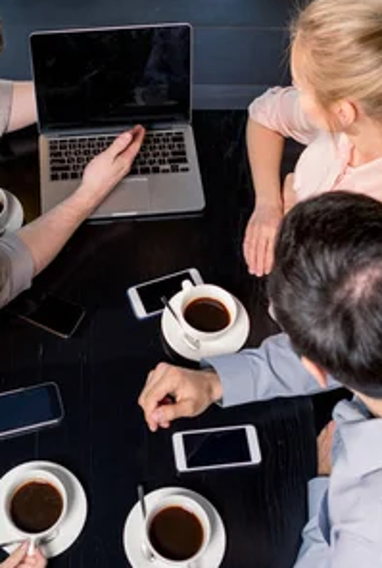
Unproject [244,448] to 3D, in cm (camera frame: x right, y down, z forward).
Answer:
(9, 28, 147)

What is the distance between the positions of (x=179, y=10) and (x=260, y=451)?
243cm

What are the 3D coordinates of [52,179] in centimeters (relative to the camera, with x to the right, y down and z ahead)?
(-30, -23, 184)

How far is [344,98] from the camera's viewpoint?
163cm

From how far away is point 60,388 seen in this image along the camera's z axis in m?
1.53

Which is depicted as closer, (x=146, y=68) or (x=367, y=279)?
(x=367, y=279)

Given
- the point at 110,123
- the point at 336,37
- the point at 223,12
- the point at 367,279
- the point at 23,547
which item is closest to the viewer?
the point at 367,279

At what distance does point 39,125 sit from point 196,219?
1.36ft

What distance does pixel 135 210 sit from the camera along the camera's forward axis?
1.80 metres

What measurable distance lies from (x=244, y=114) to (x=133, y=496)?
96 cm

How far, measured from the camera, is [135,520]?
138 centimetres

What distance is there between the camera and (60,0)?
3.47 meters

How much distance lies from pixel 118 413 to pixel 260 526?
1.01ft

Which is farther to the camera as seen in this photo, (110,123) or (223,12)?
(223,12)

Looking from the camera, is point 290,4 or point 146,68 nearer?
point 146,68

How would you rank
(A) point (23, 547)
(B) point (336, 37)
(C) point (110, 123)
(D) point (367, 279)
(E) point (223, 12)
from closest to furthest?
1. (D) point (367, 279)
2. (A) point (23, 547)
3. (B) point (336, 37)
4. (C) point (110, 123)
5. (E) point (223, 12)

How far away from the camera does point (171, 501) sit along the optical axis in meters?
1.38

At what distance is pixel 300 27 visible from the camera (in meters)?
1.67

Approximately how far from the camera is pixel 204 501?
1.40 metres

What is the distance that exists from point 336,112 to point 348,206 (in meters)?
0.55

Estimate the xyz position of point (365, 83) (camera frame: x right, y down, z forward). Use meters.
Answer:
(0.32, -0.37, 1.59)

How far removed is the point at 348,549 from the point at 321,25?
0.95 metres

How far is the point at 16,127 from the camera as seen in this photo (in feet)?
6.22
